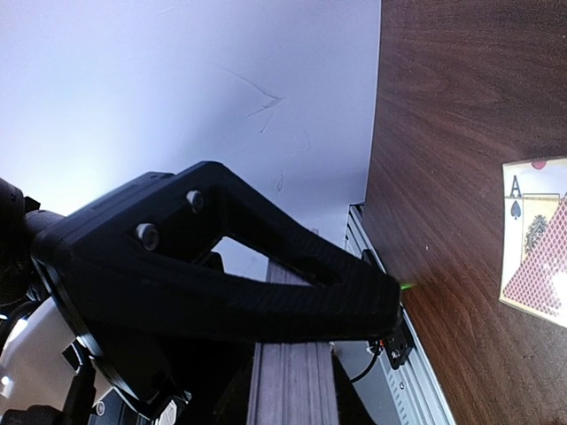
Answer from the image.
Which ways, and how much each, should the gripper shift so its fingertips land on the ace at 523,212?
0.140 meters to the right / 0.028 meters up / 0.068 meters forward

